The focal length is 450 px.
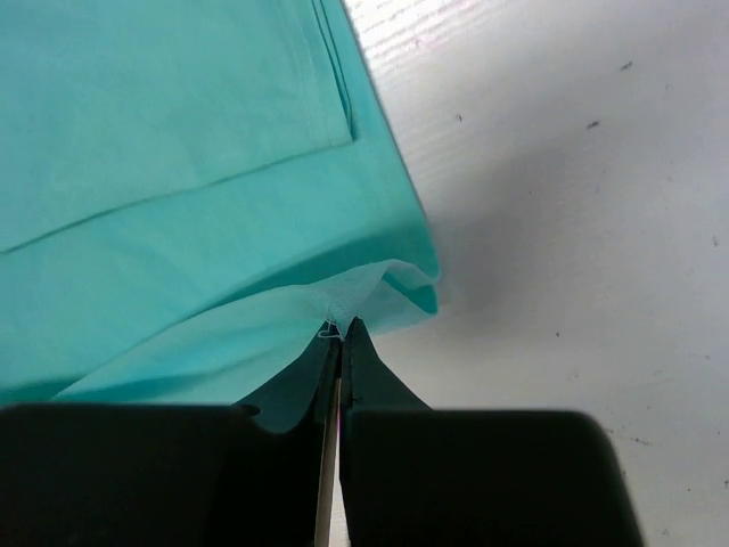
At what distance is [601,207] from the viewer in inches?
7.29

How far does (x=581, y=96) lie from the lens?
0.168 metres

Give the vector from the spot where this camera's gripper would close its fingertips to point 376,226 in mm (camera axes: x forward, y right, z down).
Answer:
(57, 12, -42)

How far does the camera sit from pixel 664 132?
6.64 inches

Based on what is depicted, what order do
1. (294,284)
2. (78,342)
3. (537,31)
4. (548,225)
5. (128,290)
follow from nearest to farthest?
(537,31)
(548,225)
(294,284)
(128,290)
(78,342)

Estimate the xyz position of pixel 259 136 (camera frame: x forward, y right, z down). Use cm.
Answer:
(19.7, -4.7, -6.4)

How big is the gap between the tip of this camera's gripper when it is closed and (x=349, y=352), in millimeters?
38

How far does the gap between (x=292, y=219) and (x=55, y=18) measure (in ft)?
0.428

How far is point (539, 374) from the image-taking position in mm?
228

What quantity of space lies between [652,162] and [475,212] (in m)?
0.070

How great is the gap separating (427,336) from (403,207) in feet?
0.228

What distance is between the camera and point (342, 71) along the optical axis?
0.588ft

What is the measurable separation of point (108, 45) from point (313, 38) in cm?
9.2

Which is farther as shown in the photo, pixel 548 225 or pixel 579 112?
pixel 548 225

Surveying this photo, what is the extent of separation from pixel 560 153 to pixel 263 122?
0.125m

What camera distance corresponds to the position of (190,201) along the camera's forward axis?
0.715ft

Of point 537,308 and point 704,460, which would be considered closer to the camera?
point 537,308

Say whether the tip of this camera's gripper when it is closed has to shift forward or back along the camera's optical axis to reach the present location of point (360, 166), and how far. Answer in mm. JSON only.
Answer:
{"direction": "forward", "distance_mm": 46}

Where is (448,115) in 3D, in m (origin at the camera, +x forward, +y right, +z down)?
(0.180, 0.034, -0.067)

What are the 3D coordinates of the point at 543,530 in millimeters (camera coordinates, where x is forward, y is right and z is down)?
(29, 12, 16)

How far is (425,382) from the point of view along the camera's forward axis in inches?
9.58

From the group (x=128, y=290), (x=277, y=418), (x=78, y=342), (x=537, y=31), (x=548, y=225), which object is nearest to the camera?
(x=277, y=418)

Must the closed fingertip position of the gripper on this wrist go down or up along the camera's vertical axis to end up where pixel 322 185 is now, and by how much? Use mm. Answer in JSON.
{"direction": "up", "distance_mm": 60}

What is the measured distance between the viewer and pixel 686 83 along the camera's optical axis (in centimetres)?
16.0

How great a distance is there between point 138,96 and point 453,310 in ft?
0.579

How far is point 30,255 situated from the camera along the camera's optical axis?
252mm

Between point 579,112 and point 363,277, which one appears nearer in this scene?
point 579,112
